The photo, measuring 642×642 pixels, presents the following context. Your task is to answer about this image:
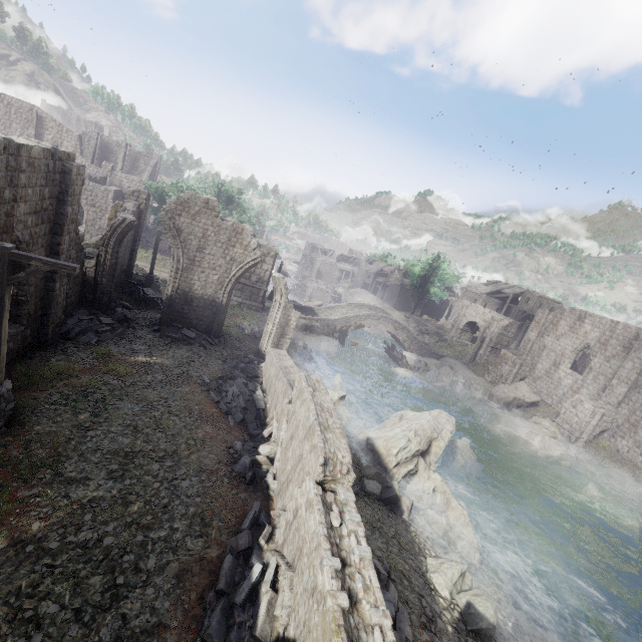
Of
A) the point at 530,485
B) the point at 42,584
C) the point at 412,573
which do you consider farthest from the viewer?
the point at 530,485

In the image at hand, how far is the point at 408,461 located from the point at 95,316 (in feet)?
54.7

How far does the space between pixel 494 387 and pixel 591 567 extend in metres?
17.5

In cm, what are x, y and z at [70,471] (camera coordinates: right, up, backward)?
(-602, -363, -772)

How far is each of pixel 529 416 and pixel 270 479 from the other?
29.6m

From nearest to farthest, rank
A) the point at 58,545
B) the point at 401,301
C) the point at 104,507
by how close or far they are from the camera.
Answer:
1. the point at 58,545
2. the point at 104,507
3. the point at 401,301

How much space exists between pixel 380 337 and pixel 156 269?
2990 centimetres

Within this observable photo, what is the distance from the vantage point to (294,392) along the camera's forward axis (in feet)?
34.6

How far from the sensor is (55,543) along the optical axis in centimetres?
614

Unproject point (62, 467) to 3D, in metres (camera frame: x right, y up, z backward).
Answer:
(-6.20, -3.52, -7.70)

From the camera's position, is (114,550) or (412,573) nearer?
(114,550)

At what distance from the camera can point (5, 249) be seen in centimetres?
699

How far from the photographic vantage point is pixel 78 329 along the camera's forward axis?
14258mm

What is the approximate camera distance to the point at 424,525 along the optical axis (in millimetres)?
12367

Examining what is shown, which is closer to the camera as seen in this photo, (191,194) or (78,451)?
(78,451)

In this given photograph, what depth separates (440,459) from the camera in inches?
778

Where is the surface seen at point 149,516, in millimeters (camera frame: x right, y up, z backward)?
(-3859, -4402, -7242)

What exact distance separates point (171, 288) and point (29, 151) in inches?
355

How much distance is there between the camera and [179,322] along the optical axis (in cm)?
1833

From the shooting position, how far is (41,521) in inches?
255

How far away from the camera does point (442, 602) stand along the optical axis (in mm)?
8680

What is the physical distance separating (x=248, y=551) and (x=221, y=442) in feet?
13.3

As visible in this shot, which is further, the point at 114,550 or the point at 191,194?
the point at 191,194
